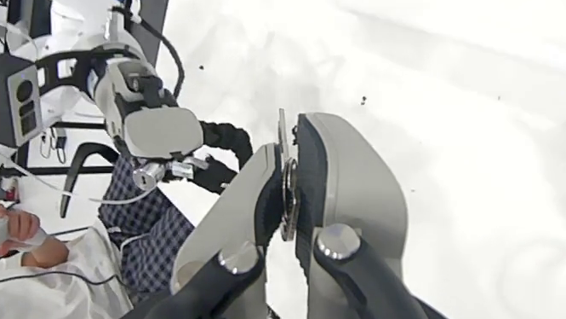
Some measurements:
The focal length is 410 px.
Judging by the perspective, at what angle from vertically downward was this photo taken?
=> 46°
